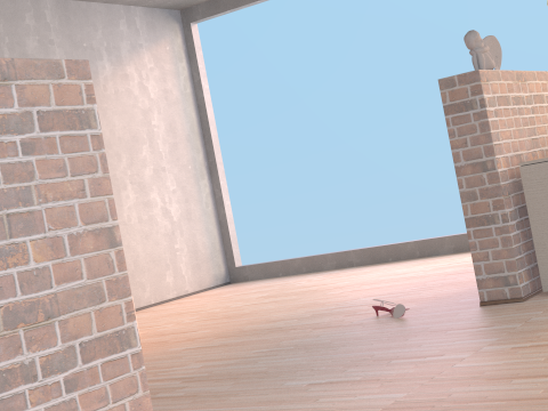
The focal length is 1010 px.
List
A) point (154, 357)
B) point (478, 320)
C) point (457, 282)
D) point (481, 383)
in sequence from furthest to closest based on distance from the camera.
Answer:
point (457, 282)
point (154, 357)
point (478, 320)
point (481, 383)

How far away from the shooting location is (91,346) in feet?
7.43

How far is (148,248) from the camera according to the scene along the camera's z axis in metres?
8.11

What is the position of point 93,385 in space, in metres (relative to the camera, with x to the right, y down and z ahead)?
(-0.40, 0.40, 2.25)

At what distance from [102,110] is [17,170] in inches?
230

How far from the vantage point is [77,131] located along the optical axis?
233 cm

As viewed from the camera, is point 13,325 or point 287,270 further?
point 287,270

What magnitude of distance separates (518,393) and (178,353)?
7.92ft

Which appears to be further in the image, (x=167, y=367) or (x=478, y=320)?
(x=167, y=367)

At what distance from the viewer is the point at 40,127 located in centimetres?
223

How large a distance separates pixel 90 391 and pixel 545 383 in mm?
1339

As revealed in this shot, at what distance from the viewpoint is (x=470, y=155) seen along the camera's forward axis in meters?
4.62

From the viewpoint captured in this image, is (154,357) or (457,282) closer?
(154,357)

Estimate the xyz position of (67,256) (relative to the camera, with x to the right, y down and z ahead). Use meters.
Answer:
(-0.46, 0.11, 2.25)

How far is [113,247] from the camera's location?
237cm

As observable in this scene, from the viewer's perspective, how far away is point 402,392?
10.2 feet

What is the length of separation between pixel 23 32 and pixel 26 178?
543cm

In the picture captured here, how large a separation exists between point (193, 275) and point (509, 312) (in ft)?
14.9

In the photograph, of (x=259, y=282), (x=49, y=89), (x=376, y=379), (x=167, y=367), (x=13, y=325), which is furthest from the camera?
(x=259, y=282)

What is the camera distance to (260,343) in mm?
4776

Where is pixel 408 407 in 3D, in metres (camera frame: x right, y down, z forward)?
(0.38, 0.57, 2.90)

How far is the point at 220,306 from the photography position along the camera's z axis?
275 inches

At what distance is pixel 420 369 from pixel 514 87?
199 centimetres
